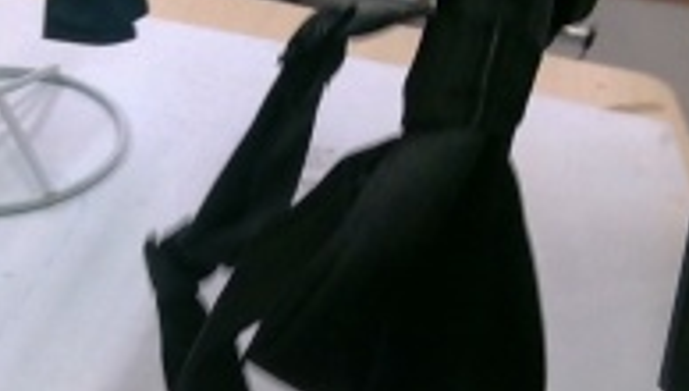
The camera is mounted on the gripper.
Q: How do pixel x=79, y=332 and pixel x=182, y=108 compare, which is closer to the camera?
A: Pixel x=79, y=332.
Q: Estimate how far from the lens pixel x=637, y=236 is.
A: 16.2 inches.
Q: Depth to pixel x=349, y=140, please.
A: 17.4 inches.
Q: Is pixel x=200, y=136 farther from the camera than pixel x=481, y=207, or is it the other way around?
A: Pixel x=200, y=136.
Q: How far is pixel x=79, y=332 located from pixel x=637, y=236?
A: 11.0 inches.
